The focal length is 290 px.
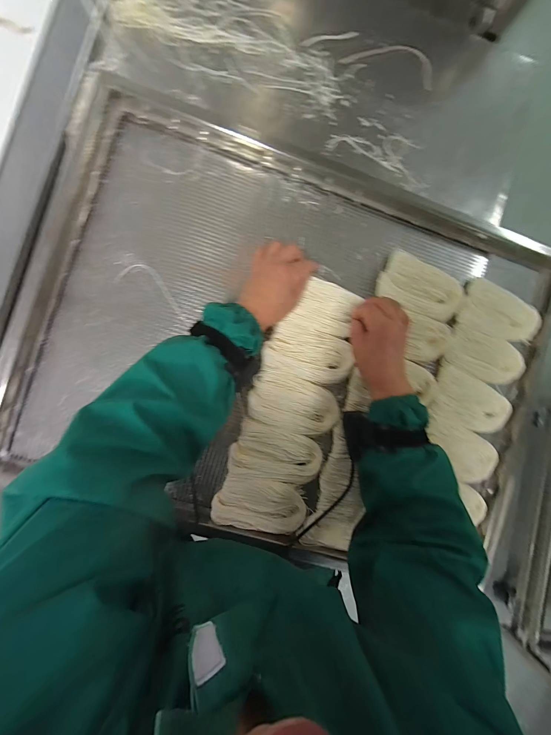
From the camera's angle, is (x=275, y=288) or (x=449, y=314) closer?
(x=275, y=288)

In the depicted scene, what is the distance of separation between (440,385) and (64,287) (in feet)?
1.99

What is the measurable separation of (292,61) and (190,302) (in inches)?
16.87

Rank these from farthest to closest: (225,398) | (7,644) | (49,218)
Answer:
(49,218), (225,398), (7,644)

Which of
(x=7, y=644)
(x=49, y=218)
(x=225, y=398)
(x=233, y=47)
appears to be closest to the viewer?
(x=7, y=644)

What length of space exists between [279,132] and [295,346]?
1.149ft

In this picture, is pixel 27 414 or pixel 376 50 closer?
pixel 27 414

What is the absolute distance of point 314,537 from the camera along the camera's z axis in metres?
0.46

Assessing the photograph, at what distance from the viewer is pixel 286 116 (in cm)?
47.0

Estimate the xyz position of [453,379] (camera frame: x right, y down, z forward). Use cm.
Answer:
(29.7, 2.0, 48.3)

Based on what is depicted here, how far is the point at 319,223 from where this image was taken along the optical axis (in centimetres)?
47.3

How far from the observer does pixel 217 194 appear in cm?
46.0

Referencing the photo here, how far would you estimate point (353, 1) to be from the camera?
665mm

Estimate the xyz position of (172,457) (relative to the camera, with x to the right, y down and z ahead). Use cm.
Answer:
(-9.9, 8.7, 27.9)

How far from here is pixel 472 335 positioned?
486 mm

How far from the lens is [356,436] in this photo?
0.43 metres

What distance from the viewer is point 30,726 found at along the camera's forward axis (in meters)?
0.12

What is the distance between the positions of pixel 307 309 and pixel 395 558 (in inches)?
13.24

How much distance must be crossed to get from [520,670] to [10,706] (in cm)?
155.5

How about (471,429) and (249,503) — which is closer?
(249,503)

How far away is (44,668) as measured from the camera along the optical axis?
0.14 meters

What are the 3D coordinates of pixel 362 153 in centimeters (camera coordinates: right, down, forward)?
(14.3, -35.4, 47.8)

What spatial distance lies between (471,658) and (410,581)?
67mm
